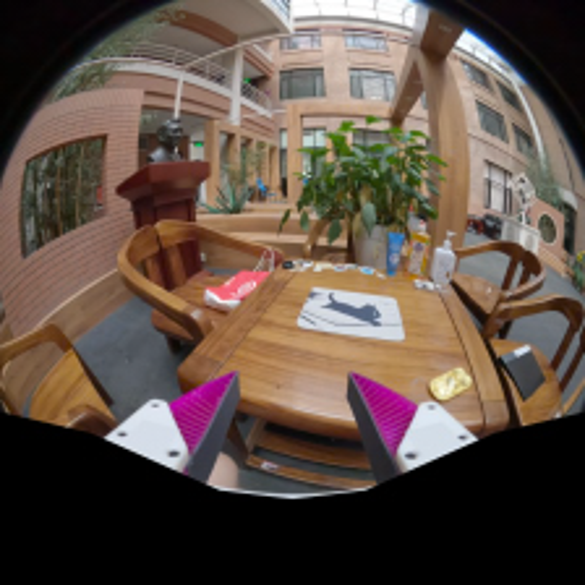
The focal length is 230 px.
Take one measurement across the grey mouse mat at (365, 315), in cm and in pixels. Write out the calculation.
Real span ≈ 25.7 cm
Endpoints: (305, 307), (401, 320)
Apparent span = √((401 - 305)² + (320 - 307)²) = 97 px
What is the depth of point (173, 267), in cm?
107.3
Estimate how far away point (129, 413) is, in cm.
76.3
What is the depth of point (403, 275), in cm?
80.1
